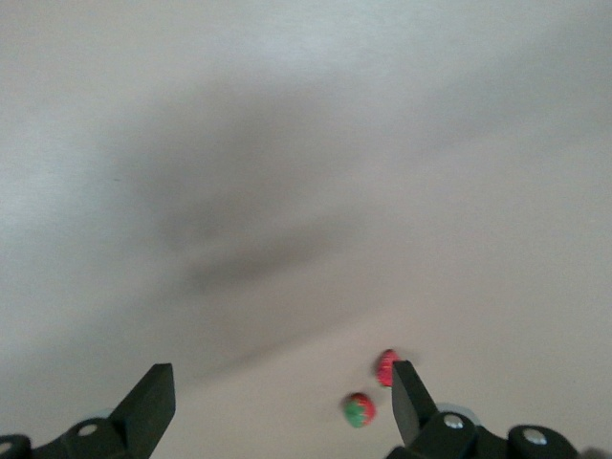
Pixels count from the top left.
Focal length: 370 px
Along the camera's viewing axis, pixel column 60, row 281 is 335mm out.
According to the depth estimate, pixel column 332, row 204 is 317mm from the camera.
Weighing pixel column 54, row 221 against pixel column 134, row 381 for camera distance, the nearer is pixel column 54, row 221.
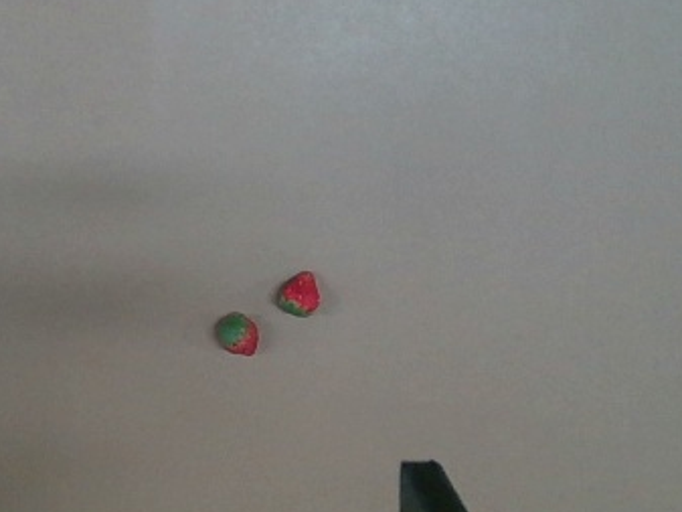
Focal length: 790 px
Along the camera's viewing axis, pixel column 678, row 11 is 646mm out.
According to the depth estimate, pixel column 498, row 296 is 689mm from the camera.
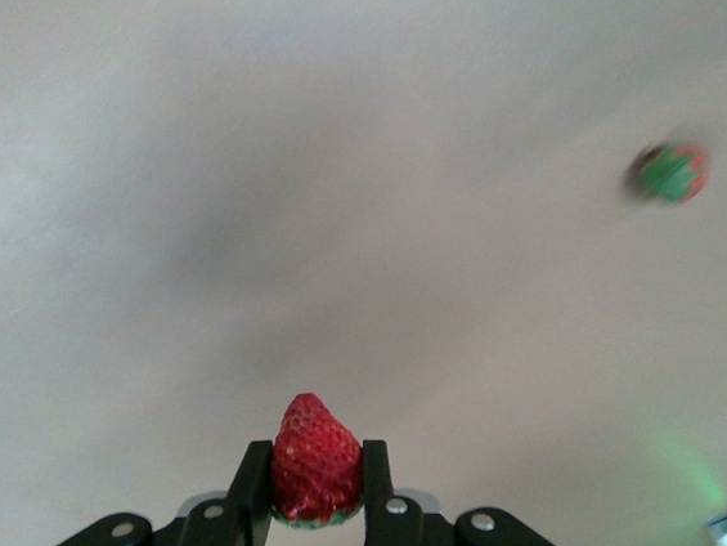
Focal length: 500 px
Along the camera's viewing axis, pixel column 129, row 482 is 380mm out.
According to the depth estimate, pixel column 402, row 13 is 230mm from the camera.
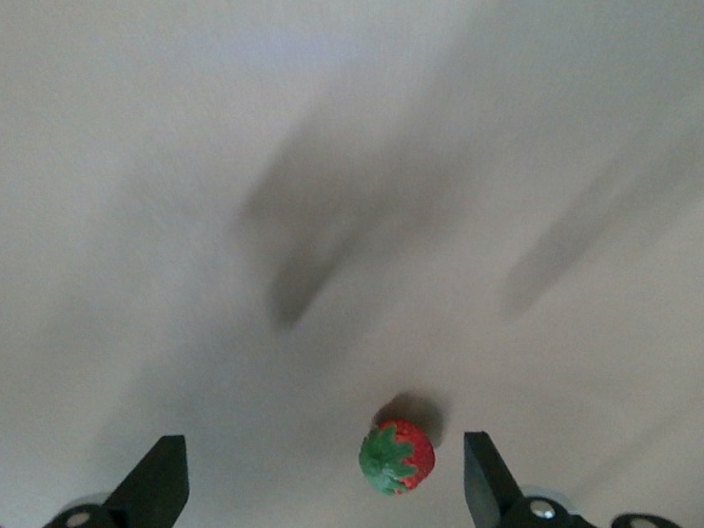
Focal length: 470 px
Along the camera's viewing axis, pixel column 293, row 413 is 218mm out.
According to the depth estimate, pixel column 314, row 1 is 149mm from the camera.
